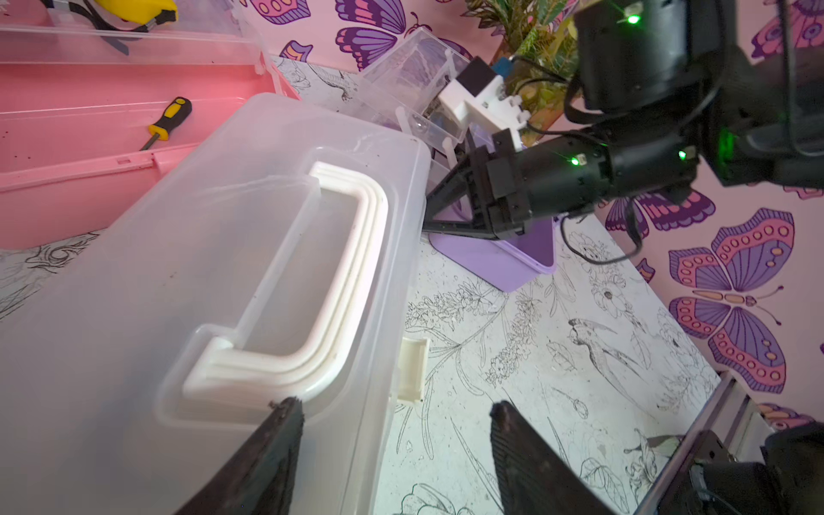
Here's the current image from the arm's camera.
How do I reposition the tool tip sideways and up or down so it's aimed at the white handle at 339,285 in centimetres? 2.5 left / 2.2 up
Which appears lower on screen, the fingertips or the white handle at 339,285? the fingertips
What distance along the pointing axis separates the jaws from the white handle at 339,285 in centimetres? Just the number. 4.0
